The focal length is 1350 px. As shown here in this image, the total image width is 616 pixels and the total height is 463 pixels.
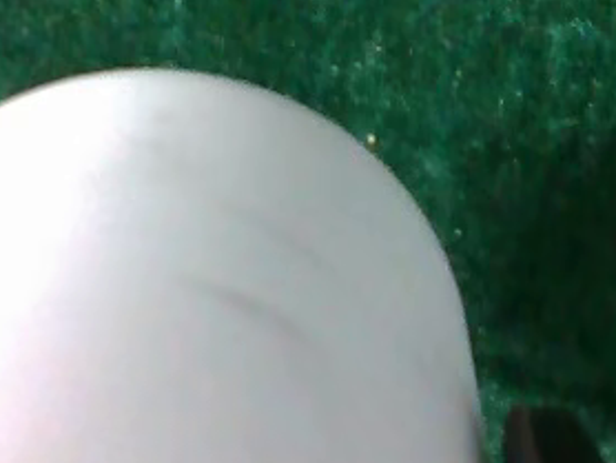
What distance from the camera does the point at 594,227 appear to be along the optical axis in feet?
0.839

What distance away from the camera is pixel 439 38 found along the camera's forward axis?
249 mm

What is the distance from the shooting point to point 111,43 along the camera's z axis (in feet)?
0.857

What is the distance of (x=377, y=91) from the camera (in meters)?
0.255

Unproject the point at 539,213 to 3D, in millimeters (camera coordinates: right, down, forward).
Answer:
(44, -3, 257)

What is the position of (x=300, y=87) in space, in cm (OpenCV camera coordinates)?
(-0.2, -2.8, 25.8)

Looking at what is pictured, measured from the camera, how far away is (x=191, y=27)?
258 millimetres

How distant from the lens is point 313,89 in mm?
257

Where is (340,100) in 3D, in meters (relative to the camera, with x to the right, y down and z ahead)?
(0.006, -0.025, 0.257)

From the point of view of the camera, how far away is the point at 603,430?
0.883ft

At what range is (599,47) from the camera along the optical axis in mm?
244

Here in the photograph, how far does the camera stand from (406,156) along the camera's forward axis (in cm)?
25.8

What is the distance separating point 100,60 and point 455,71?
0.224 ft
